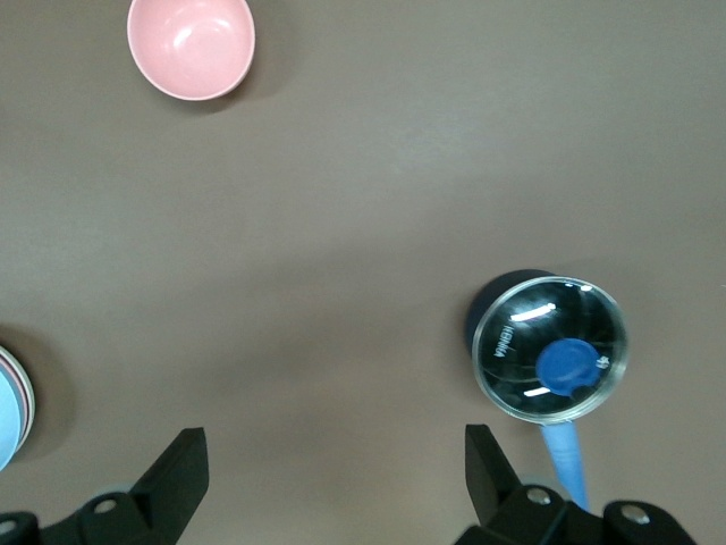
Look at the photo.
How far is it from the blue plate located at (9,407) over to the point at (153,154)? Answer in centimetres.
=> I'd say 36.6 cm.
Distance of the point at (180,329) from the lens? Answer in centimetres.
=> I'd estimate 57.9 cm.
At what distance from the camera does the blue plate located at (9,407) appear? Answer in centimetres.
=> Roughly 54.8 cm from the viewpoint.
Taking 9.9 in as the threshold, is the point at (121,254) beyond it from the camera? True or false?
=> True.
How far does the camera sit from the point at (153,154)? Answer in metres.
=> About 0.541 m.
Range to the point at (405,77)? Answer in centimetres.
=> 51.8 cm.
